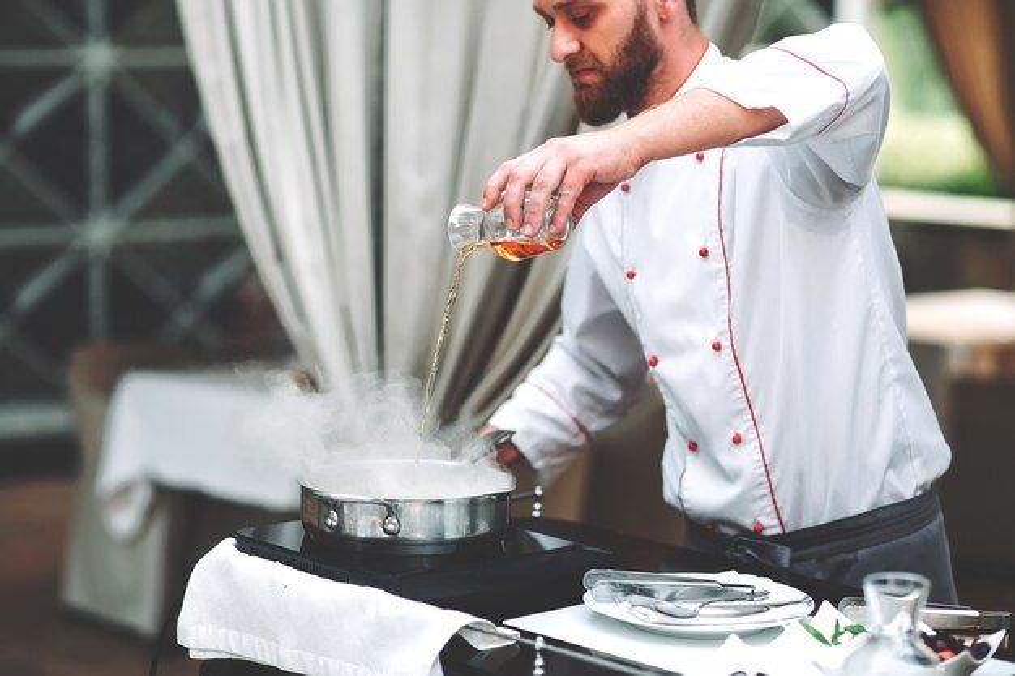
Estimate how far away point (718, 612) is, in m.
2.54
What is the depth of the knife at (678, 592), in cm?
261.4
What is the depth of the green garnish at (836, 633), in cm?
245.1
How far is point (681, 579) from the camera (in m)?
2.65
